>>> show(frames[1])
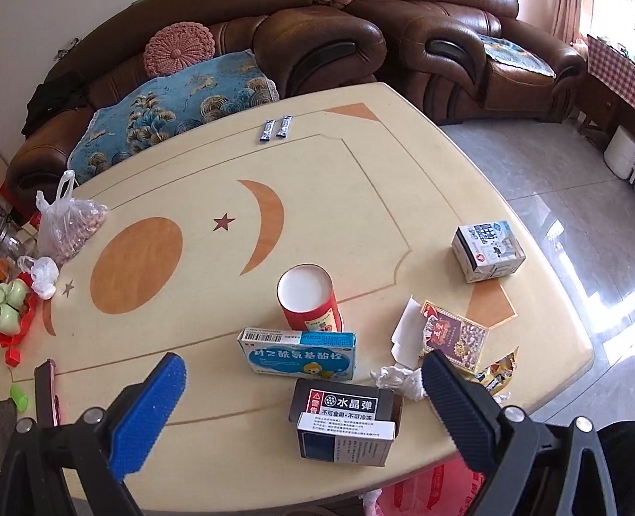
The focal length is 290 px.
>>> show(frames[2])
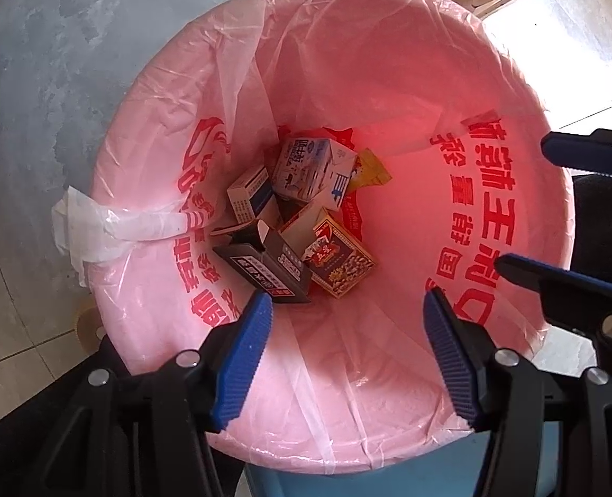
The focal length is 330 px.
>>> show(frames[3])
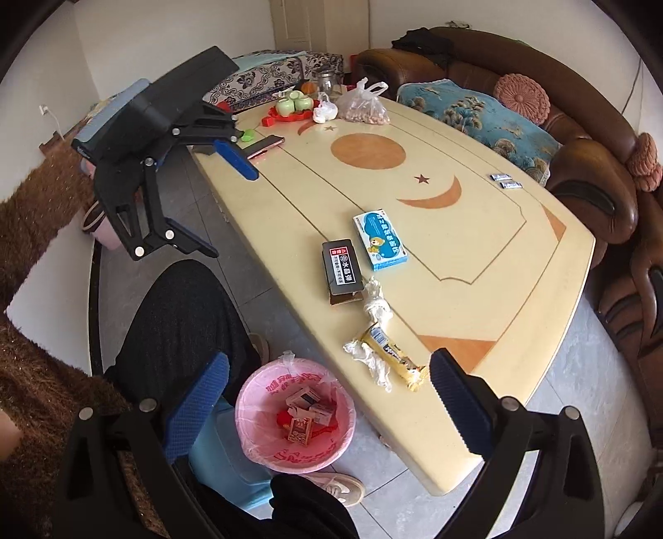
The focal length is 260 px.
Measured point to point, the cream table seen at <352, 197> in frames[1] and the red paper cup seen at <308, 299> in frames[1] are 234mm apart.
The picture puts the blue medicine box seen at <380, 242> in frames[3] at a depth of 416mm.
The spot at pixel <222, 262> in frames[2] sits 271mm from the camera.
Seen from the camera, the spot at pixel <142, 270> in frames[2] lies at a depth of 138mm.
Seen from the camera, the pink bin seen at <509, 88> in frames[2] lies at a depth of 136mm.
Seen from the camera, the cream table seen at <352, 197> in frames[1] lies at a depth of 444mm.
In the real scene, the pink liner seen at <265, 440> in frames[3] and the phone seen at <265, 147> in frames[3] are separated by 763mm, point to point.
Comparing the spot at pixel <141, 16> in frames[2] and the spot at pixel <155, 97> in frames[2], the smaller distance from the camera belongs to the spot at pixel <155, 97> in frames[2].
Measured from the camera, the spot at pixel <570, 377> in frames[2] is 62mm away.
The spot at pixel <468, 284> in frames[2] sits 224mm from the camera.
